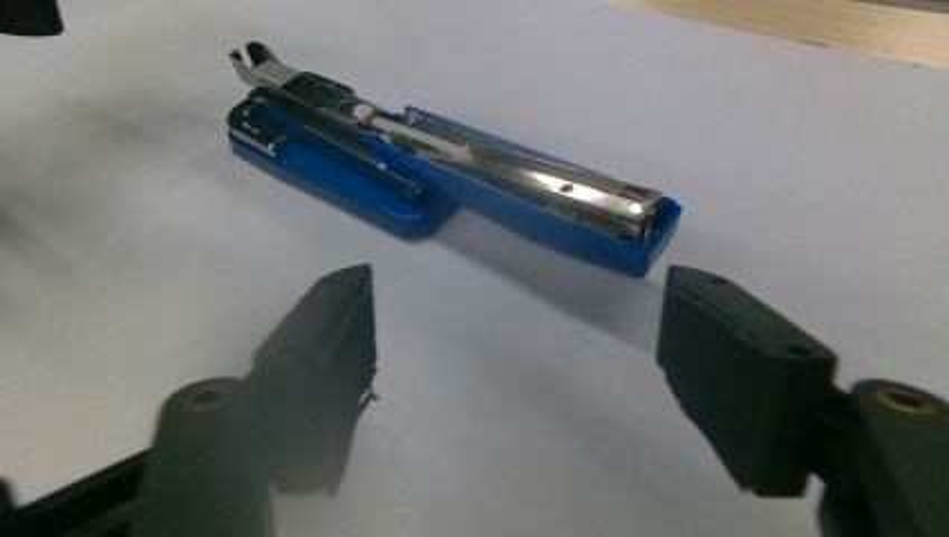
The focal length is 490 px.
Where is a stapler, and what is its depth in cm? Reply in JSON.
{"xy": [448, 177], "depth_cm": 16.7}
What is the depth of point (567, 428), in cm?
13.8
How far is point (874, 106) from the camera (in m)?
0.207
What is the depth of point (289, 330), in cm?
7.8
